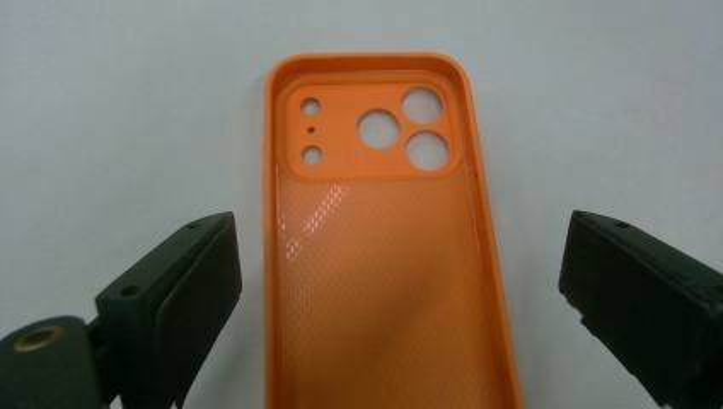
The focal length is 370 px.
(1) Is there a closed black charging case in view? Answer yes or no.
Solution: No
(2) orange phone case visible? Answer yes or no.
Solution: Yes
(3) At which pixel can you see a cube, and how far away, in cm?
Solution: Not in this picture
